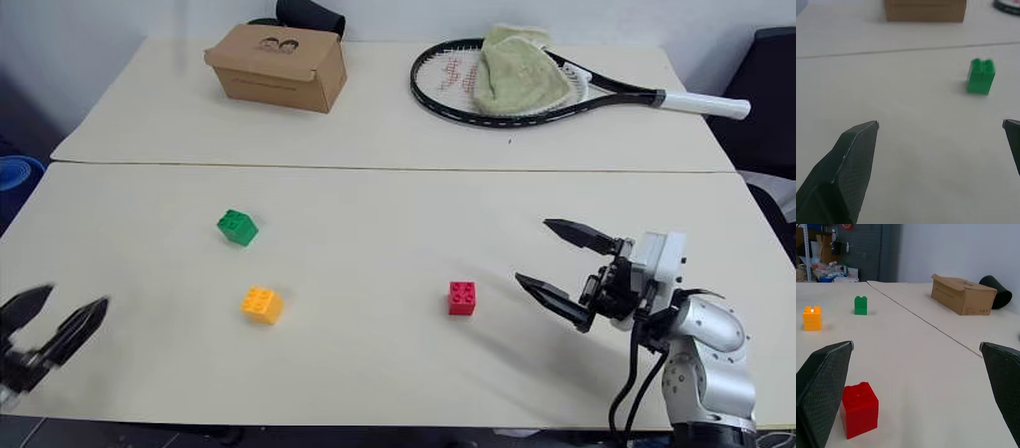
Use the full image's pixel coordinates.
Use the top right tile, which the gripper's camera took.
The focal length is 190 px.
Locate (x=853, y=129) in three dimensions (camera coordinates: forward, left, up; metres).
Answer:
(0.082, 0.024, -0.007)

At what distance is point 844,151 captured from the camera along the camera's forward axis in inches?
2.59

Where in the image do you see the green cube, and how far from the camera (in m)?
[980,76], 0.213 m

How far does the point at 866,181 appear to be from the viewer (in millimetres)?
79

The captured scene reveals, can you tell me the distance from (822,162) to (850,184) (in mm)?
12

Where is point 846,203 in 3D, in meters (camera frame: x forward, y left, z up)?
(0.061, 0.020, -0.030)

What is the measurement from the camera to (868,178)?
0.083 metres

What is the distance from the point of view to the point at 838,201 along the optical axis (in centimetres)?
5.9

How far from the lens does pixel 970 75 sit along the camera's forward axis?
21.6cm

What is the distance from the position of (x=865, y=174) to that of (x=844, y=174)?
0.018 m

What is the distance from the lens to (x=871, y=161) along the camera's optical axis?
89 millimetres

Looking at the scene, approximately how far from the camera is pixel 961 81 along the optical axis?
24.6cm

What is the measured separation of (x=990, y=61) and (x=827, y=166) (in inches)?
8.72

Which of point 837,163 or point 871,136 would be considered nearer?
point 837,163

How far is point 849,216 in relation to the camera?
6.3 cm
